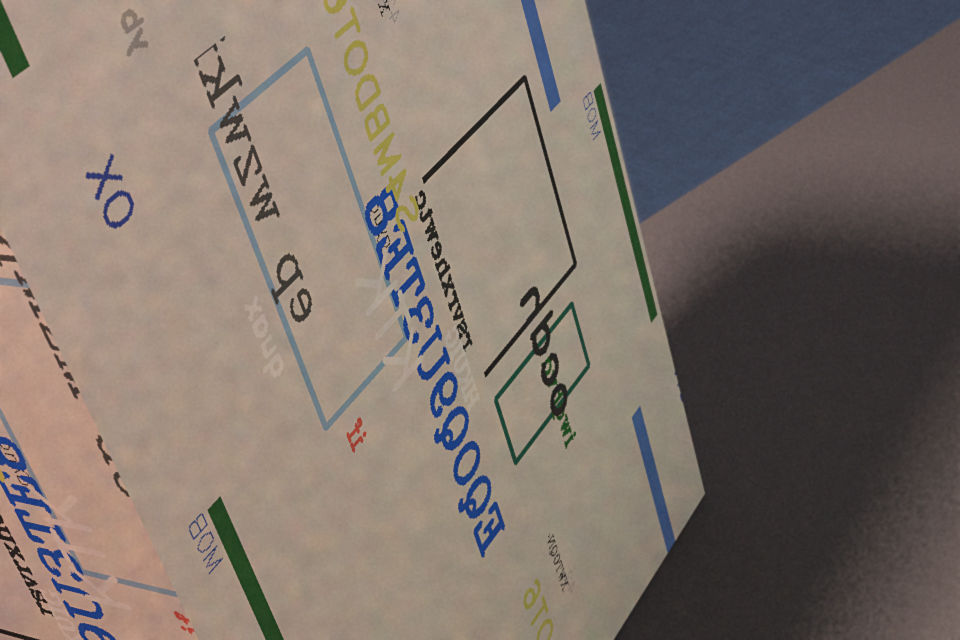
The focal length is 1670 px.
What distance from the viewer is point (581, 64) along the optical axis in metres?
0.369

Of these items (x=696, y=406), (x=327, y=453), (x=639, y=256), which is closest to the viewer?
(x=327, y=453)

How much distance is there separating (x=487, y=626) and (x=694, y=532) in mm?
93

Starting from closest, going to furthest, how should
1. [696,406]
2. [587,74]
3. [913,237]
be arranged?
[587,74] → [696,406] → [913,237]

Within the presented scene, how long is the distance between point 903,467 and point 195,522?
220 mm

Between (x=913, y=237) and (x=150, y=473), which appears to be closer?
(x=150, y=473)

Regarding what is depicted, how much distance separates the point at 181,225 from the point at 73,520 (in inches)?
2.09

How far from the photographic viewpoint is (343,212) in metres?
0.303

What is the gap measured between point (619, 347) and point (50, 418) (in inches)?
6.58

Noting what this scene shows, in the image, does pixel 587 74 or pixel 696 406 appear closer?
pixel 587 74

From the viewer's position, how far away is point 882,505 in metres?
0.421

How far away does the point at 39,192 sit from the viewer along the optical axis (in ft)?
0.796

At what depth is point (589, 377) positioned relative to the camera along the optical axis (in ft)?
1.260

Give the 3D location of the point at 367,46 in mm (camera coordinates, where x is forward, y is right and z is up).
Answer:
(304, -21, 50)

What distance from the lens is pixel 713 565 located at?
0.419 metres

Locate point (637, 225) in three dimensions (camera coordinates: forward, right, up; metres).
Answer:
(0.397, 0.037, 0.022)

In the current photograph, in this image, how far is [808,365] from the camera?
1.568 feet

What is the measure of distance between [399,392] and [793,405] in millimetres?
176

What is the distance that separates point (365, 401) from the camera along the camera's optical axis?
0.313 m

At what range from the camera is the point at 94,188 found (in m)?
0.252

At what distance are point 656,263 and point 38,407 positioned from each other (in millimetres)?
312

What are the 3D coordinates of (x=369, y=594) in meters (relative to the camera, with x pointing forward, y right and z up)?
(0.320, -0.021, -0.053)

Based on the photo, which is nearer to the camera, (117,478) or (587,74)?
(117,478)
